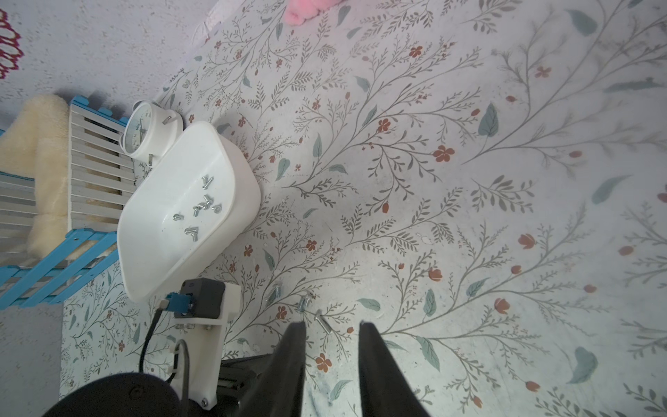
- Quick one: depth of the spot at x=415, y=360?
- That's 22.5 cm.
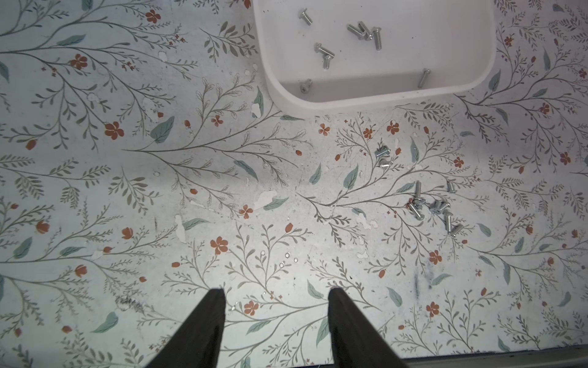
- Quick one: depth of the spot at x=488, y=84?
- That's 28.5 cm.
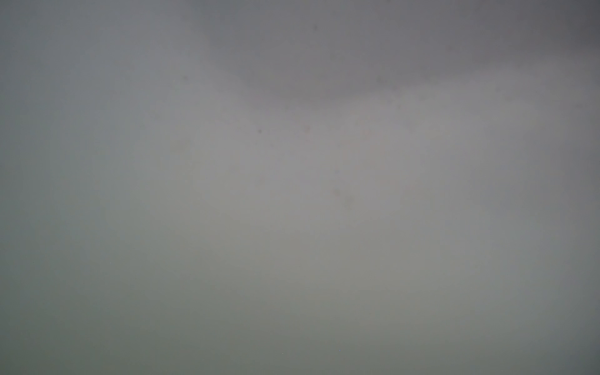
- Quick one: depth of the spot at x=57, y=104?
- That's 6.6 cm.
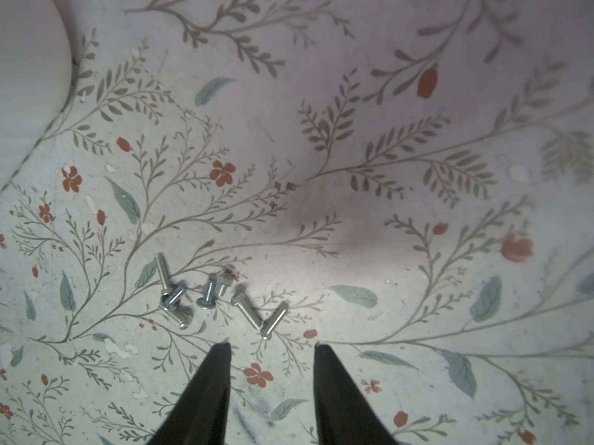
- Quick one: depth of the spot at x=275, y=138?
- That's 12.4 cm.
